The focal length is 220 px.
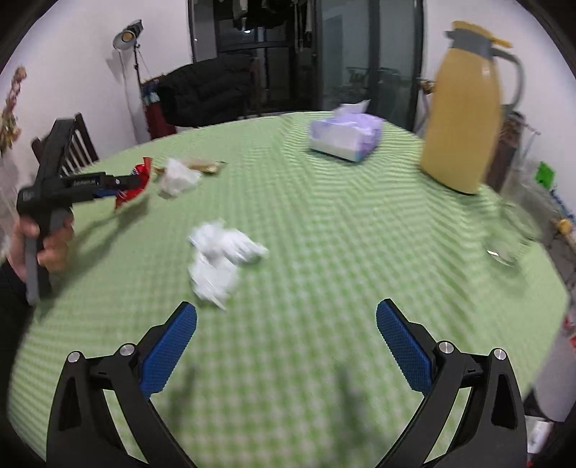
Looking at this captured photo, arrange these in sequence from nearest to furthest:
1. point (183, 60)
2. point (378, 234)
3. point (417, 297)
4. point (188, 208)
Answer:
point (417, 297) → point (378, 234) → point (188, 208) → point (183, 60)

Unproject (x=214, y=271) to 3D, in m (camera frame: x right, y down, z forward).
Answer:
(-0.064, 0.029, 0.188)

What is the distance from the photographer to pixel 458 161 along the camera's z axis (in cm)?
26.2

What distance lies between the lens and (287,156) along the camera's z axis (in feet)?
1.20

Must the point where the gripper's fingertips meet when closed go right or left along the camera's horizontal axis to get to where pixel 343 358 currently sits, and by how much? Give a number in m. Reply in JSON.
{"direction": "right", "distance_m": 0.038}

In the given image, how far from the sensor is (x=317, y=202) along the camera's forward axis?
26.4 cm

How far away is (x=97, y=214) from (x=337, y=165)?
16.55 inches

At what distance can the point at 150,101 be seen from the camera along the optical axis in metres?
1.15

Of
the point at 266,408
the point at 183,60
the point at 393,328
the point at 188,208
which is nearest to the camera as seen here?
the point at 393,328

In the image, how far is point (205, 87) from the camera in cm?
79.1

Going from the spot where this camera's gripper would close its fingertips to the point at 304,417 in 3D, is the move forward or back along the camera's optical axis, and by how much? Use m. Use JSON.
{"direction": "back", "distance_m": 0.023}

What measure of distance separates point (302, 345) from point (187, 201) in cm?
23.7

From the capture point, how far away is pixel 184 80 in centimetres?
75.3

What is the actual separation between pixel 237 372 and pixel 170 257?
13.7 centimetres

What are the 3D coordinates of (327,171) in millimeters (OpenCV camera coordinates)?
(61, -101, 319)

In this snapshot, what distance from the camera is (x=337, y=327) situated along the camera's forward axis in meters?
0.15

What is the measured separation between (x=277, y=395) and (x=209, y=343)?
6.3cm

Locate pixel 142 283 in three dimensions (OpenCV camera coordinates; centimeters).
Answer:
(-14.3, 4.4, 18.4)

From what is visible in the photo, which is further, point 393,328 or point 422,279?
point 422,279

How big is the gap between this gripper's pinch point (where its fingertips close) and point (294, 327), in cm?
3.9

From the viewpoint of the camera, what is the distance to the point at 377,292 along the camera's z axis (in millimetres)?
171

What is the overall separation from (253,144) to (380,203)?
27.9 centimetres

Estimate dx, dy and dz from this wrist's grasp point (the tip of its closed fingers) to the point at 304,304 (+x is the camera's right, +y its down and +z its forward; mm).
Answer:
(13, 14, 40)

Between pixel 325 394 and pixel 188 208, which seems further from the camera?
pixel 188 208

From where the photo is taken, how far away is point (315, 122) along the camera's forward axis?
13.69 inches

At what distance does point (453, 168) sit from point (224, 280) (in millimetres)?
370
